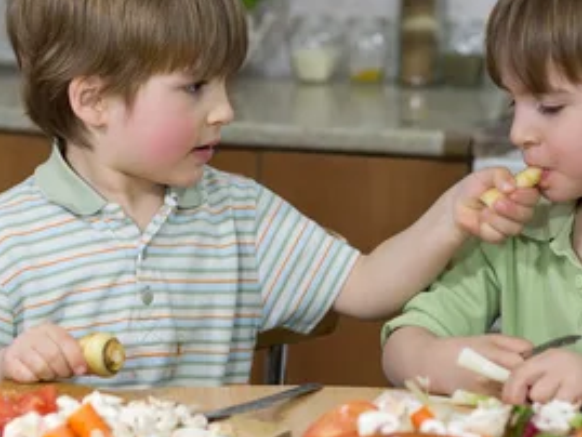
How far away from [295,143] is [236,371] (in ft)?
2.93

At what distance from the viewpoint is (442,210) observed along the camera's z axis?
1.69 meters

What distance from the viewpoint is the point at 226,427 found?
1.30 metres

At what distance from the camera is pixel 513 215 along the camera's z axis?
5.30 feet

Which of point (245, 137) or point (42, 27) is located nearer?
point (42, 27)

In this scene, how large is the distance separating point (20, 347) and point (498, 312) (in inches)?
23.1

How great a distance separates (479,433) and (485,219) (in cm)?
47

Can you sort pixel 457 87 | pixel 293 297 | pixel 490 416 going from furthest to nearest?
pixel 457 87 > pixel 293 297 > pixel 490 416

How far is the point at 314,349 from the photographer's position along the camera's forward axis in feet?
8.97

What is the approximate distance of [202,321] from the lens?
1.79 metres

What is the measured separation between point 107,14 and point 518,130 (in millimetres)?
460

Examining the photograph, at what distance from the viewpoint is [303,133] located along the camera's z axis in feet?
8.72

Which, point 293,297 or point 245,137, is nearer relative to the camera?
point 293,297

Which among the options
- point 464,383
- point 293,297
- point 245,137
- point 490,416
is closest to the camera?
point 490,416

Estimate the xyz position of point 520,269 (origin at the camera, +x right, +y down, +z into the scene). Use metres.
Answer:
(0.25, 0.06, 1.72)

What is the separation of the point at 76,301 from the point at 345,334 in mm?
1065

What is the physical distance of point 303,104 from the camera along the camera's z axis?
292cm

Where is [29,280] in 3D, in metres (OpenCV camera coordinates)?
(-0.28, 0.07, 1.69)

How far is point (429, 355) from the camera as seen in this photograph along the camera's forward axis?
5.18 ft

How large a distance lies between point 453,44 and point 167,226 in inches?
60.9

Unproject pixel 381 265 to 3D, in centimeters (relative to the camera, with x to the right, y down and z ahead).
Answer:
(10, 5, 175)

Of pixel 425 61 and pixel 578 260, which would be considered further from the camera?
pixel 425 61

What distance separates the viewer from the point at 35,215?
5.65 feet
